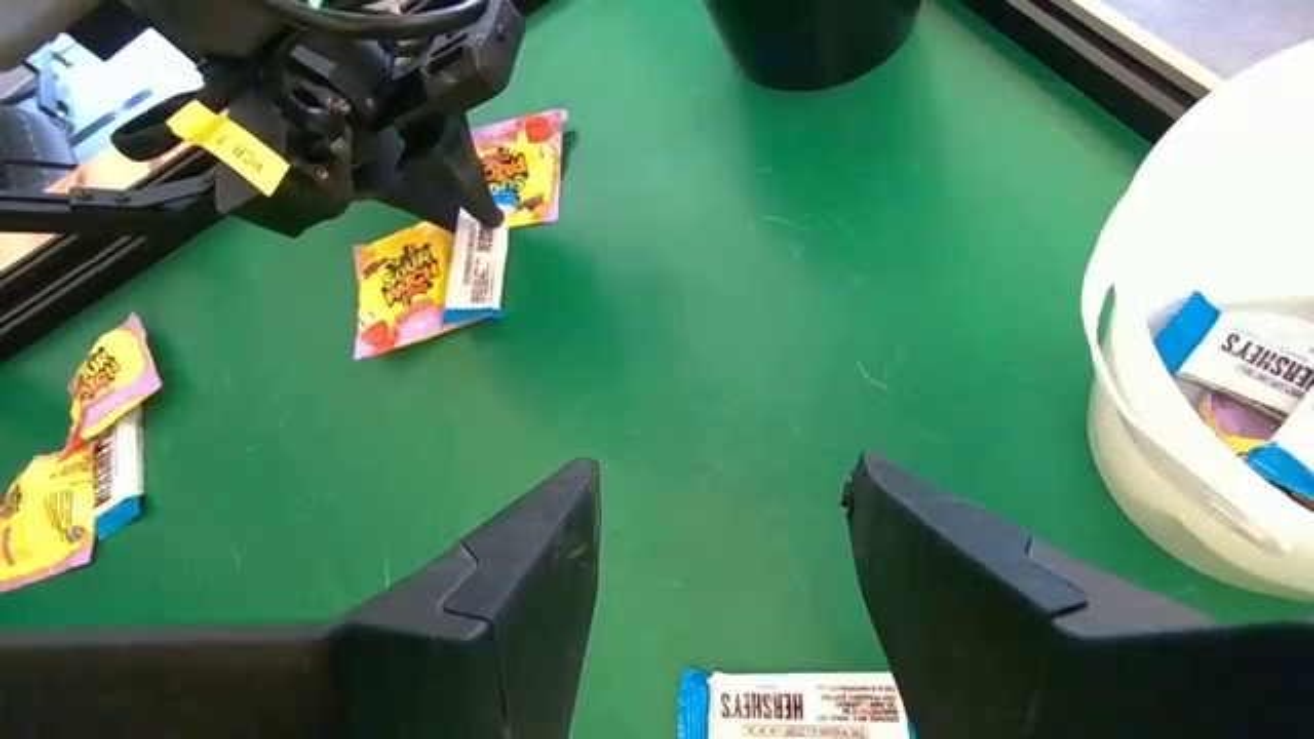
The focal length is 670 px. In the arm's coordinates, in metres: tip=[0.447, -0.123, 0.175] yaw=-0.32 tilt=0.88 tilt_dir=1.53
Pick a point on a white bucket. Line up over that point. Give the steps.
White bucket: pixel (1212, 222)
Going straight down, the gripper lands at: (837, 615)
Gap right in the image ≈ 0.139 m
Gap up in the image ≈ 0.108 m
Image right, in the arm's axes = (cos(yaw), sin(yaw)) = (cos(-0.32), sin(-0.32)) = (0.949, -0.315)
Image up, in the arm's axes = (-sin(yaw), cos(yaw)) = (0.315, 0.949)
Move = gap right × image right + gap up × image up = 0.139 × (0.949, -0.315) + 0.108 × (0.315, 0.949) = (0.166, 0.059) m
Goal = tip + move = (0.447, -0.123) + (0.166, 0.059) = (0.613, -0.064) m
Distance to move = √(0.166² + 0.059²) = 0.176 m
Lined up before the move (within 0.02 m)? 0.176 ≥ 0.02, so no
